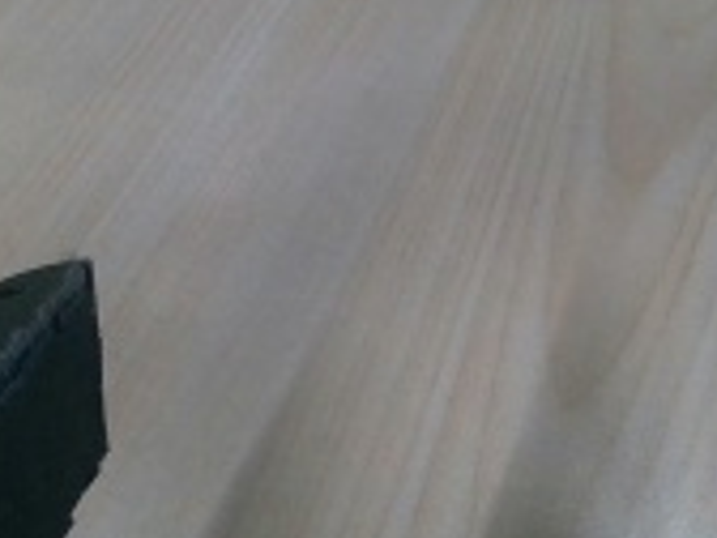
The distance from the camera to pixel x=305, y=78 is 17.0 centimetres.
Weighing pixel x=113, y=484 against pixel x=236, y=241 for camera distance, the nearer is pixel x=113, y=484.
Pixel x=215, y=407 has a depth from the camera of 13.8 centimetres.
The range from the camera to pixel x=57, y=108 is 16.4 centimetres.
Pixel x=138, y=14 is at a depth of 17.6 centimetres.
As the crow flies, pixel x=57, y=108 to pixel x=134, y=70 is 1.6 centimetres.
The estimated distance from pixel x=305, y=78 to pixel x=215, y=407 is 6.5 centimetres.
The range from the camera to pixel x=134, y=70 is 16.9 centimetres.
